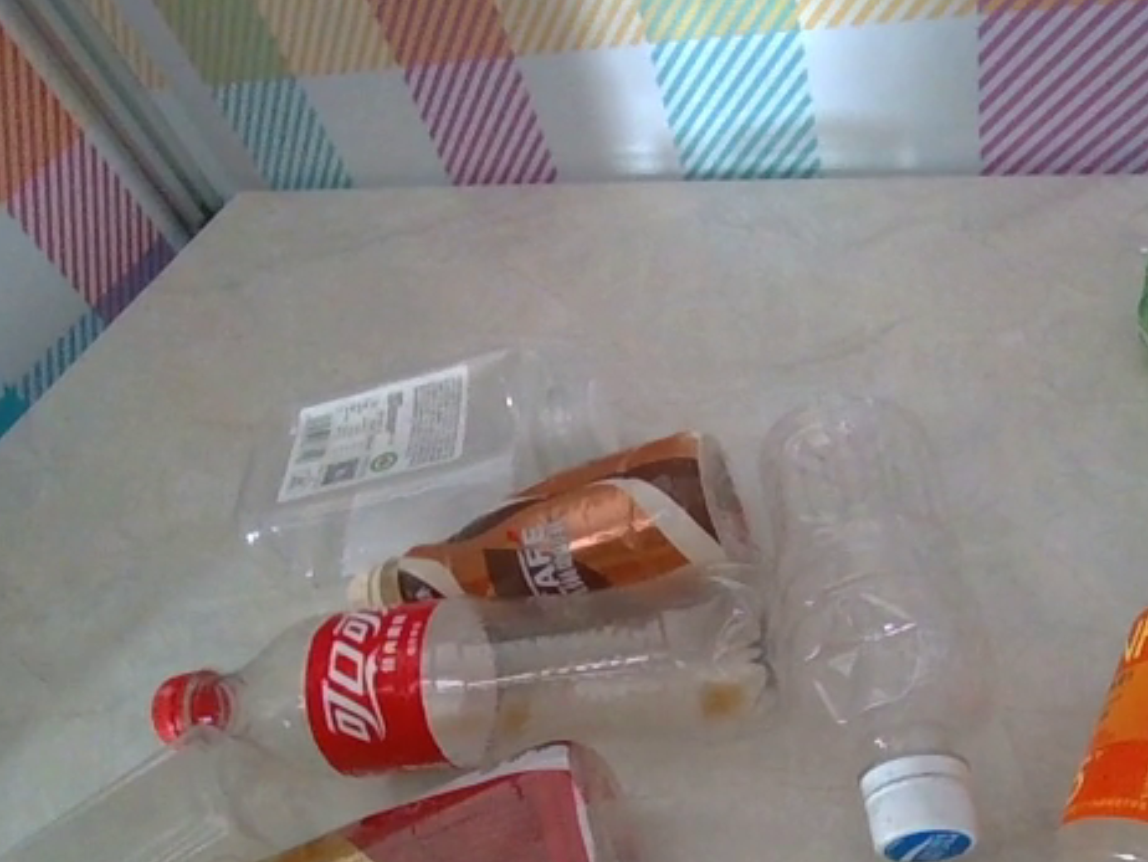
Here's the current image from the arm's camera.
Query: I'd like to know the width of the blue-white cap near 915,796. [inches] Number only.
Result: 1.1
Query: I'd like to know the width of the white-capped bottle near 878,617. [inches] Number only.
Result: 2.5
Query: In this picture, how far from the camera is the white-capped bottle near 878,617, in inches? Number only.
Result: 11.7
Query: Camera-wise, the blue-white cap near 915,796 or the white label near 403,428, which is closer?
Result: blue-white cap
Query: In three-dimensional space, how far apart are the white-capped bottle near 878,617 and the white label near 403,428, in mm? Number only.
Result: 233
